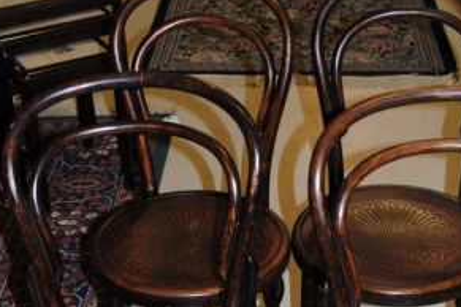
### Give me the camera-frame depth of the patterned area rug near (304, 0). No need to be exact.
Looks like 432 cm.

